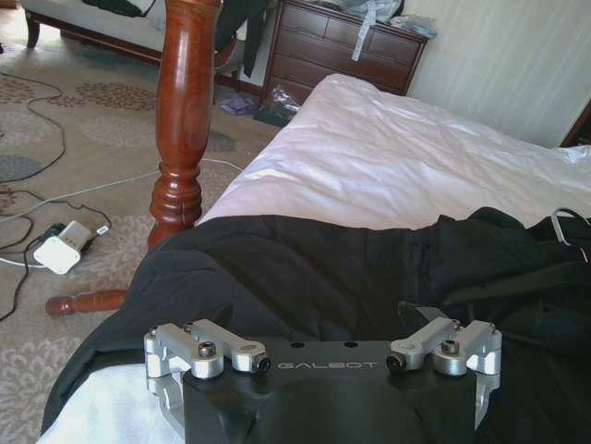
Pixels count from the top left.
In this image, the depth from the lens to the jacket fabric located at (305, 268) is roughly 35.0 centimeters.
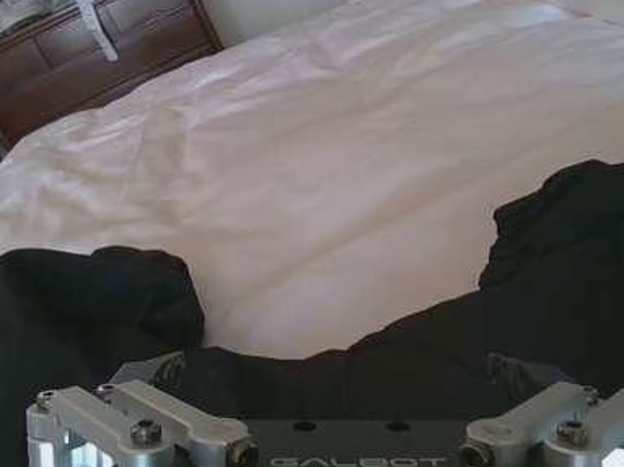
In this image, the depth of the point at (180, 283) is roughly 43.7 centimeters.
